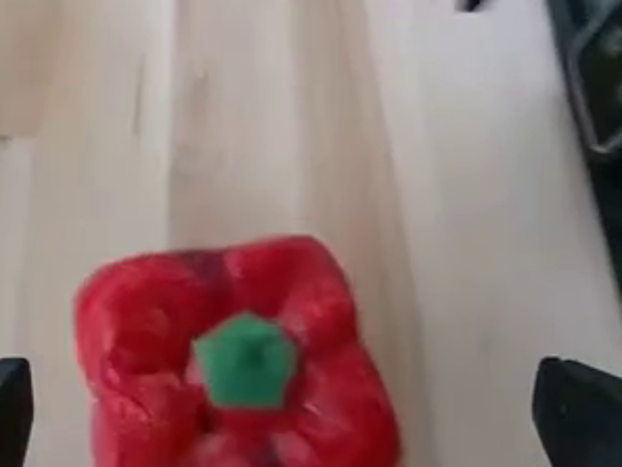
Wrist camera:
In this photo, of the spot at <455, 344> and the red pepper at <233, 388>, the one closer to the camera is the red pepper at <233, 388>.
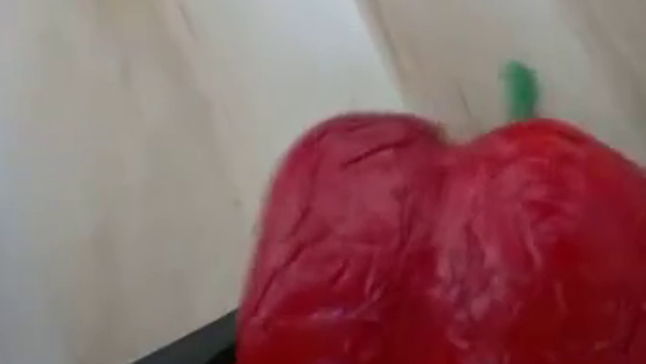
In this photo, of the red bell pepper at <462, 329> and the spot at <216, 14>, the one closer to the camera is the red bell pepper at <462, 329>.
